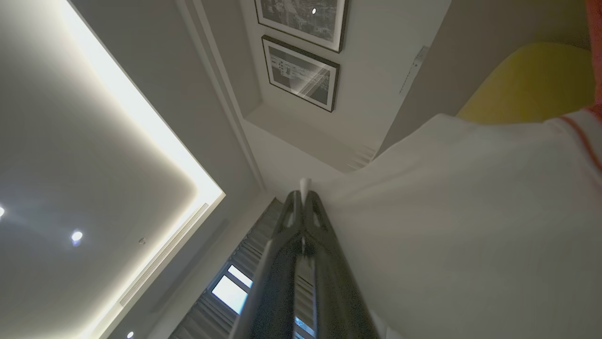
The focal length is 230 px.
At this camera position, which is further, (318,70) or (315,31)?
(318,70)

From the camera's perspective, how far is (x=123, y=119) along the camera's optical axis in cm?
176.8

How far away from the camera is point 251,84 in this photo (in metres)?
2.128

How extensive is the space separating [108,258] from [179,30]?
7.218 ft

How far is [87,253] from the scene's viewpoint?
1.996 m

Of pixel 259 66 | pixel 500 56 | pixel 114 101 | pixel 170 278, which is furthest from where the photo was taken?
pixel 170 278

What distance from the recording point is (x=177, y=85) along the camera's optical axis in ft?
6.017

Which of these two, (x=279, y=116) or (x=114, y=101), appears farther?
(x=279, y=116)

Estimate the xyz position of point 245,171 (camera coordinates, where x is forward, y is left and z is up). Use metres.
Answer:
(3.219, 0.780, 0.110)

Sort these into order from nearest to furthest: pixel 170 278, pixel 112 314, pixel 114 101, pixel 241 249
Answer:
pixel 114 101 < pixel 112 314 < pixel 170 278 < pixel 241 249

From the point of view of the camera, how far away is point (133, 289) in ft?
8.243

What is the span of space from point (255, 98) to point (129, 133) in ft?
3.716

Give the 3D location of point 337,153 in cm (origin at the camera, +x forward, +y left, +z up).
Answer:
(199.8, -31.7, 22.8)

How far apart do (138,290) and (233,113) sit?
2226 mm

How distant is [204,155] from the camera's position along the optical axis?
2.441m

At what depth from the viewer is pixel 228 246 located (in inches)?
138.26

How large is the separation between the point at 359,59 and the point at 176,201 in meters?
2.378

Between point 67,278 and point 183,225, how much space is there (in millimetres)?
1151

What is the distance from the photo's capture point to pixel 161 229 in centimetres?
260.4

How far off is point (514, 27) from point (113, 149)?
8.060 feet

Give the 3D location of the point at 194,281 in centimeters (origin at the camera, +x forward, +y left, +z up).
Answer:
(328.1, 154.2, -148.3)

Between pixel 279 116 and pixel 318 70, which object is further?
pixel 279 116

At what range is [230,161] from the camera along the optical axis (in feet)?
9.315
